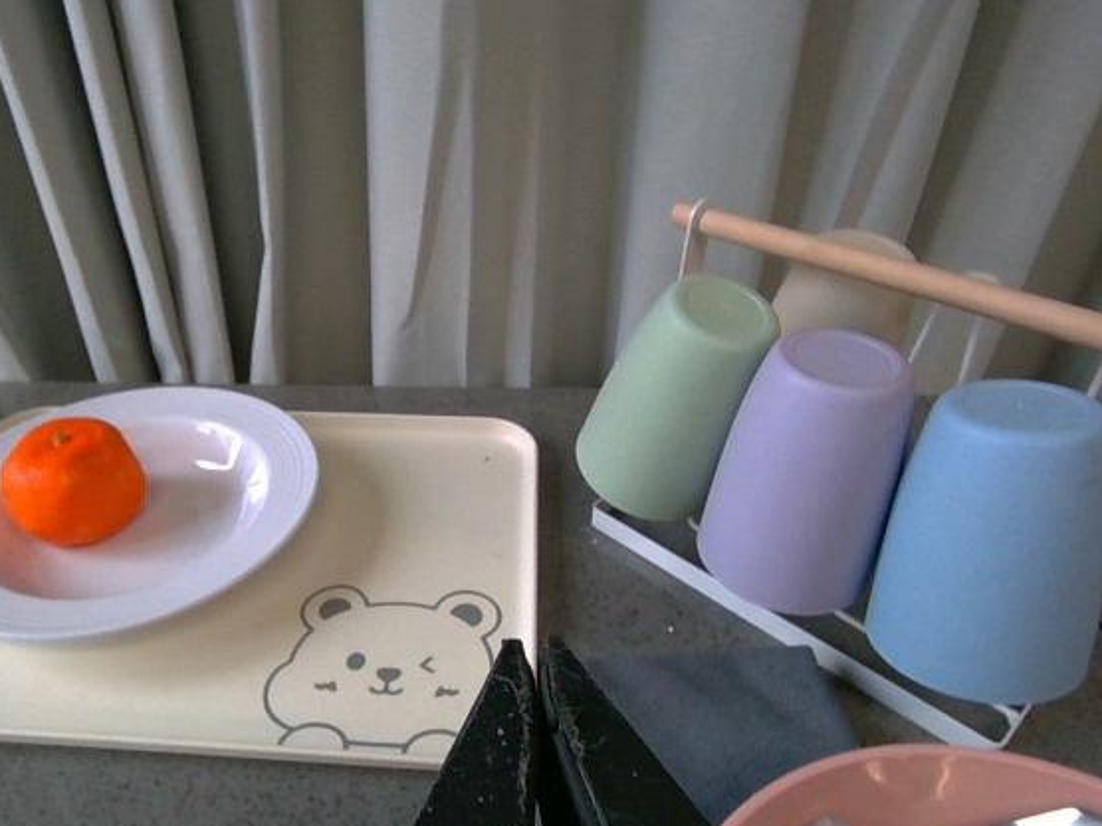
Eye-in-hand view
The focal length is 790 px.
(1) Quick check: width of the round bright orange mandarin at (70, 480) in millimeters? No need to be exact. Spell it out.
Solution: Seventy-one millimetres.
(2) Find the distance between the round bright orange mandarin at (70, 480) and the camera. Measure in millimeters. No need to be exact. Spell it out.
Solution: Four hundred twenty-two millimetres.
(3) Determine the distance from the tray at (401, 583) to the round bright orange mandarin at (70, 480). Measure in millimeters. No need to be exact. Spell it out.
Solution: One hundred eighty-six millimetres.
